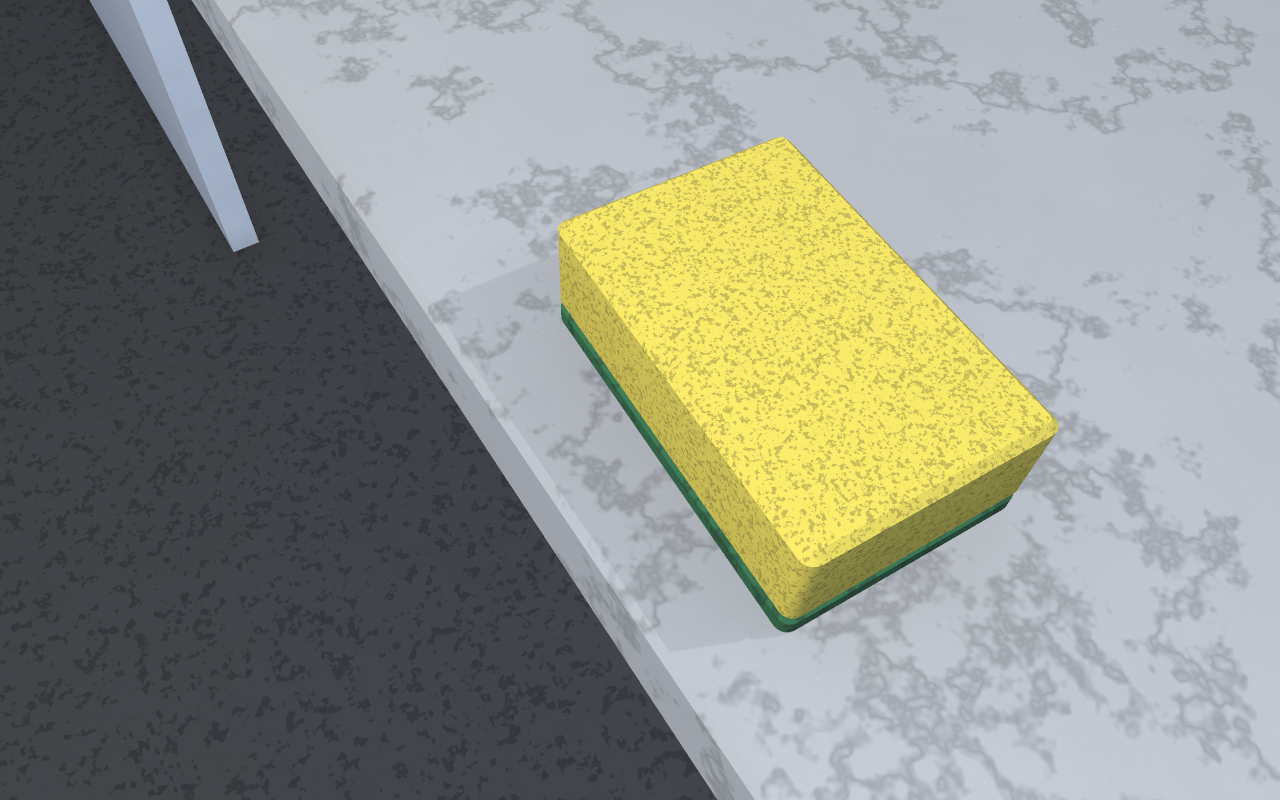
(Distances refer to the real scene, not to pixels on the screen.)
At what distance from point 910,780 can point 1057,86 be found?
0.696 feet

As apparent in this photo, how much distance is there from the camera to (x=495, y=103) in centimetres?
29.2

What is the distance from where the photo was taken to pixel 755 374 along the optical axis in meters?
0.201

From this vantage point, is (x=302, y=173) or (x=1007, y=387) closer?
(x=1007, y=387)

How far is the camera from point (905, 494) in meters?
0.187

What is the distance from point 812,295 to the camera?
21.3 centimetres

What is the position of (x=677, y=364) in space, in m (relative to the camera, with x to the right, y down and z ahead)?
(0.007, -0.007, 0.201)

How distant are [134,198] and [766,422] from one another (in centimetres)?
138.1

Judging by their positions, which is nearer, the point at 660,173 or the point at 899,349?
the point at 899,349

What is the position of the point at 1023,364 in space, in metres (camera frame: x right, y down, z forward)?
(0.091, -0.008, 0.246)

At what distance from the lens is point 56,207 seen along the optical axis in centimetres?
134.8

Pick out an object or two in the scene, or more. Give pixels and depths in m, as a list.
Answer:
- sponge (794, 376): 0.201 m

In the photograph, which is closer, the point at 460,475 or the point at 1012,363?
the point at 1012,363

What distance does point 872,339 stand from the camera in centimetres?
20.7

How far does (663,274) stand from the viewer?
0.704 ft

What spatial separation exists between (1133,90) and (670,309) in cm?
18.5

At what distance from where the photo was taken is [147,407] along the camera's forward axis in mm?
1180

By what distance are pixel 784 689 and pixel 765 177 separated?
110 mm
